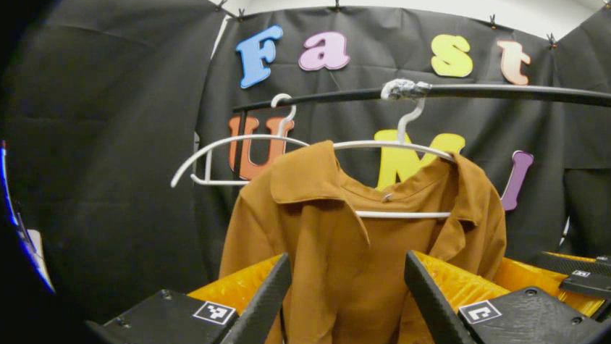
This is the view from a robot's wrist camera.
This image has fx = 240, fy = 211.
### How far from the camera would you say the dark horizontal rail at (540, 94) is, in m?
I'd estimate 0.118 meters.

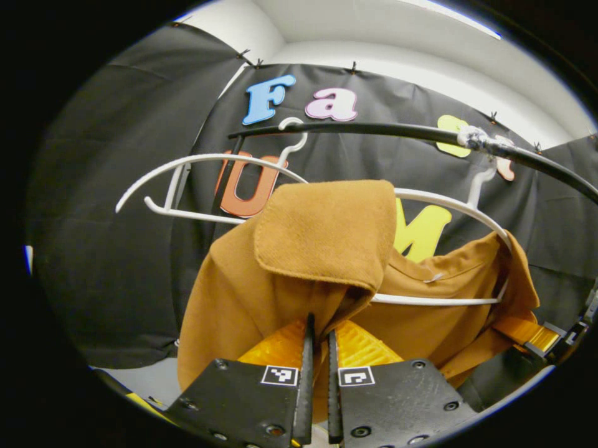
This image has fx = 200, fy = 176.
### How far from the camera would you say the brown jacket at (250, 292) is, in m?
I'd estimate 0.117 meters.

